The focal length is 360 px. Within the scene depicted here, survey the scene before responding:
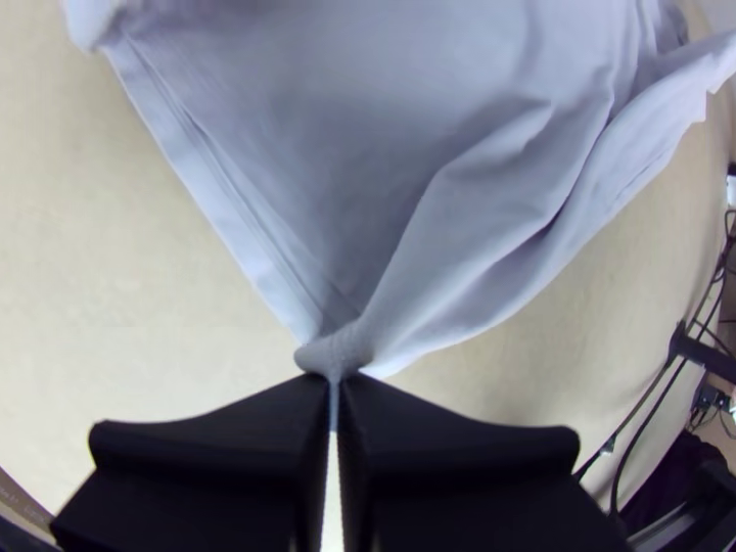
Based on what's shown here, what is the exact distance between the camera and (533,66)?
171mm

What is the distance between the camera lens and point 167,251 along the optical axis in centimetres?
13.6

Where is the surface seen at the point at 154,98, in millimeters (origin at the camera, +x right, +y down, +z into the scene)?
(-90, -78, 118)

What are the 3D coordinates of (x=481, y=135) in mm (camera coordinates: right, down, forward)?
(63, -75, 173)

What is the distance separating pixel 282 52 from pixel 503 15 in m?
0.135

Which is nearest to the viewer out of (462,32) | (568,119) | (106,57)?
(106,57)

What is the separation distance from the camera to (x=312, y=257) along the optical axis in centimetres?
16.0

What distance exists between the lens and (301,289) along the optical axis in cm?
16.2

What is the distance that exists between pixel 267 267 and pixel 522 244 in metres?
0.145

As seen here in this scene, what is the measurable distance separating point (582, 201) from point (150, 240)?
25.1 cm

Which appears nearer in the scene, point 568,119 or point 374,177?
point 374,177

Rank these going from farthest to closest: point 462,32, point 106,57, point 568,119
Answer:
point 568,119 > point 462,32 > point 106,57

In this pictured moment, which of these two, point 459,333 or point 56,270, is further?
point 459,333

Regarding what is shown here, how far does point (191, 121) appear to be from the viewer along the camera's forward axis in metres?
0.127

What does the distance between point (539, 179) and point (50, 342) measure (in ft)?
0.965

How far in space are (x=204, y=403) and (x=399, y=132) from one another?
16.4 cm

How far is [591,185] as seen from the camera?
20.4 centimetres

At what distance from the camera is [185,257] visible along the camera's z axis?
0.140 m

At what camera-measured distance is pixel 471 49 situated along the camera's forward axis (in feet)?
0.514

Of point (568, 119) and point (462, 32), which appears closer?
point (462, 32)

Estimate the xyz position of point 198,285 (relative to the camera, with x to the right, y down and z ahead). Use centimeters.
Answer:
(-7.5, 0.4, 14.4)

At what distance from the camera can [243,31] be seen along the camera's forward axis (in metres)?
0.123
